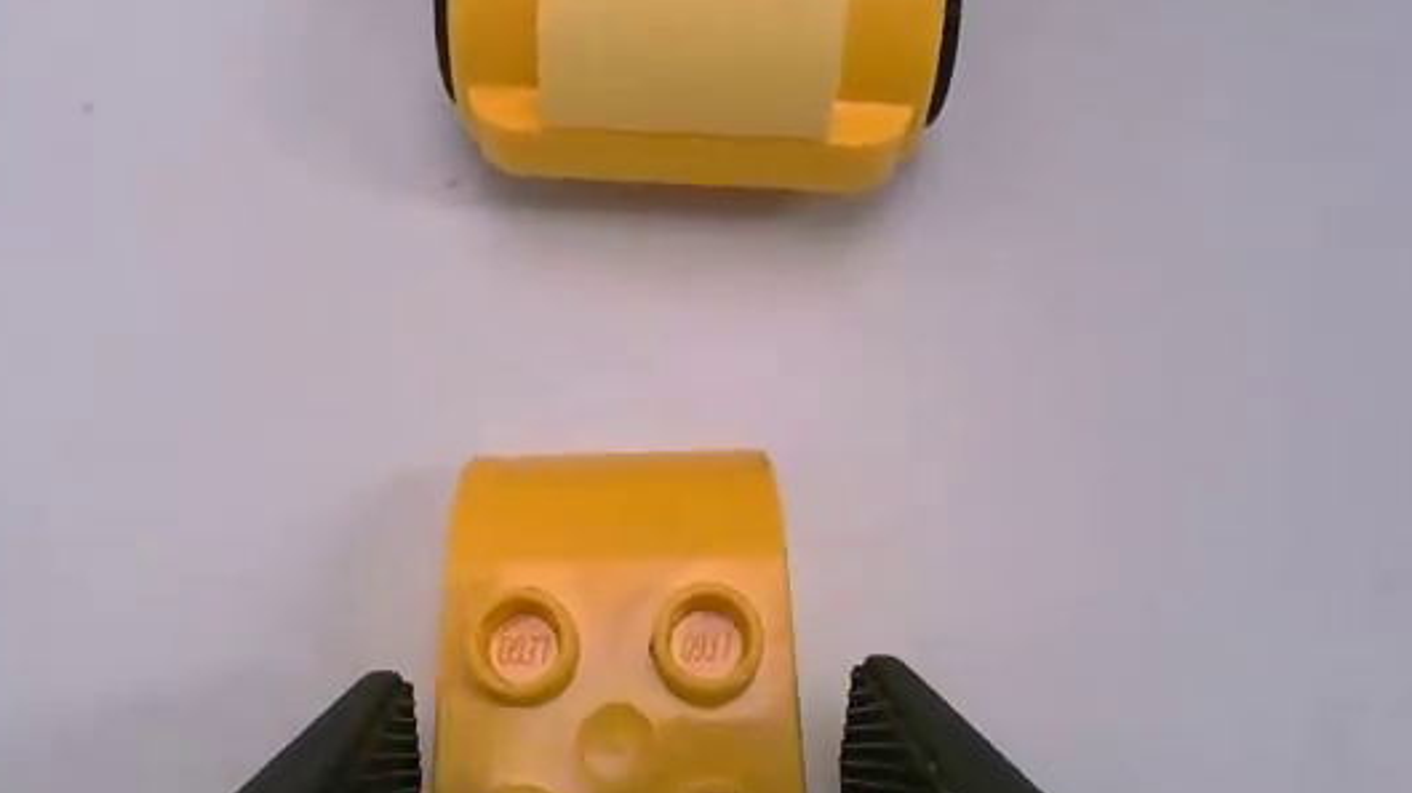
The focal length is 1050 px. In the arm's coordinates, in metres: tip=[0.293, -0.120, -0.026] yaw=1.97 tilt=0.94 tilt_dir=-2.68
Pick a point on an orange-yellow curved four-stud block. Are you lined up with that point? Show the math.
Orange-yellow curved four-stud block: pixel (620, 738)
Where the gripper would land if lowered vertically: (634, 722)
Offset right in the image ≈ 0.000 m
Offset up in the image ≈ -0.002 m
Image right, in the arm's axes = (cos(yaw), sin(yaw)) = (cos(1.97), sin(1.97)) = (-0.389, 0.921)
Image up, in the arm's axes = (-sin(yaw), cos(yaw)) = (-0.921, -0.389)
Move = offset right × image right + offset up × image up = 0.000 × (-0.389, 0.921) + (-0.002) × (-0.921, -0.389) = (0.002, 0.001) m
Target = tip + move = (0.293, -0.120) + (0.002, 0.001) = (0.295, -0.119) m
Distance to move = √(0.002² + 0.001²) = 0.002 m
Lined up (within 0.02 m)? 0.002 < 0.02, so yes
